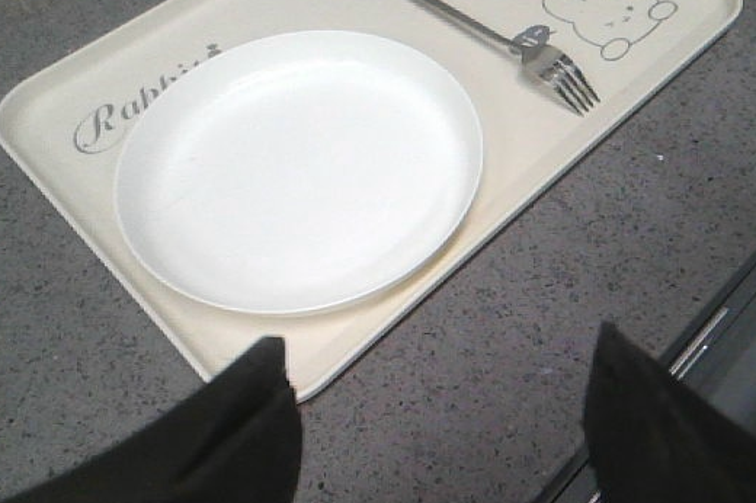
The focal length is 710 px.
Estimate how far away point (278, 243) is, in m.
0.348
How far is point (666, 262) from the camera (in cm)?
33.8
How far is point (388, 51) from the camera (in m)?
0.404
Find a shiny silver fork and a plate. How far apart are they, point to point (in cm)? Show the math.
Shiny silver fork: pixel (545, 64), depth: about 39.4 cm
Plate: pixel (304, 169), depth: about 37.4 cm
Gap in the image plane: about 14.2 cm
Depth gap = 39.4 - 37.4 = 2.0 cm
Straight-line distance = sqrt(gap in the image plane^2 + depth gap^2) = sqrt(14.2^2 + 2.0^2) = 14.3 cm
